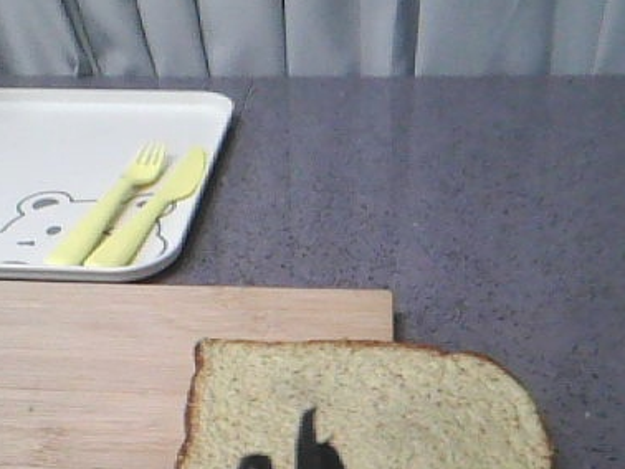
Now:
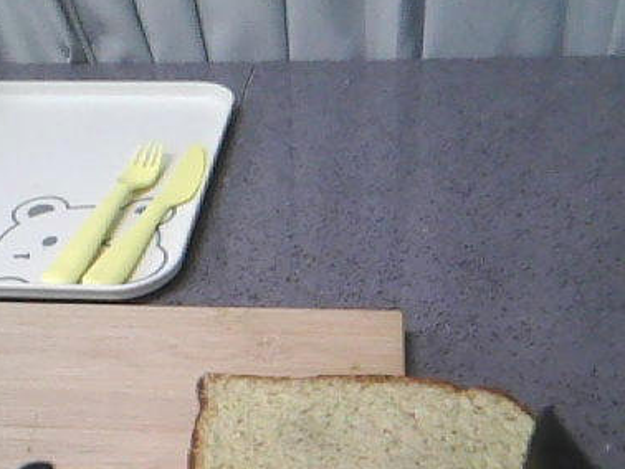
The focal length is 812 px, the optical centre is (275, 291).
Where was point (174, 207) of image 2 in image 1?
[174, 201]
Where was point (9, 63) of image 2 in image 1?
[16, 74]
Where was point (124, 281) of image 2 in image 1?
[125, 264]
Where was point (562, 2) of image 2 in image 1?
[549, 24]
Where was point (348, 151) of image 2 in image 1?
[342, 155]
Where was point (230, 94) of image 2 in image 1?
[230, 103]
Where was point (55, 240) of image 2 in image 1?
[59, 229]
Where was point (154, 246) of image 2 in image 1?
[154, 236]
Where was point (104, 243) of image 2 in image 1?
[106, 232]
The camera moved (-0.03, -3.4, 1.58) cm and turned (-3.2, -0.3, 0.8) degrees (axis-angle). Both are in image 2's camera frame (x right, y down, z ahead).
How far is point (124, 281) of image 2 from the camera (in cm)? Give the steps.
Same point in image 1: (125, 264)
Lens distortion: small
Corrected for the turn = (125, 264) rotated by (3.2, 0.3, -0.8) degrees = (128, 221)
Shift in y = 221 - 281 = -60 px
Pixels from centre = 221 - 291 = -70 px
Depth = (focal length * move down - pixels from centre * move ahead) / shift = (812 * (-3.4) - (-70) * 1.58) / (-60) = (-2760.8 - (-110.6)) / (-60) = -2650.2 / (-60) = 44.2 cm
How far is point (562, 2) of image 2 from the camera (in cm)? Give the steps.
Same point in image 1: (549, 24)
Lens distortion: small
Corrected for the turn = (549, 24) rotated by (3.2, 0.3, -0.8) degrees = (555, -32)
Shift in y = -32 - 2 = -34 px
Pixels from centre = -32 - 291 = -323 px
Depth = (focal length * move down - pixels from centre * move ahead) / shift = (812 * (-3.4) - (-323) * 1.58) / (-34) = (-2760.8 - (-510.34)) / (-34) = -2250.46 / (-34) = 66.2 cm
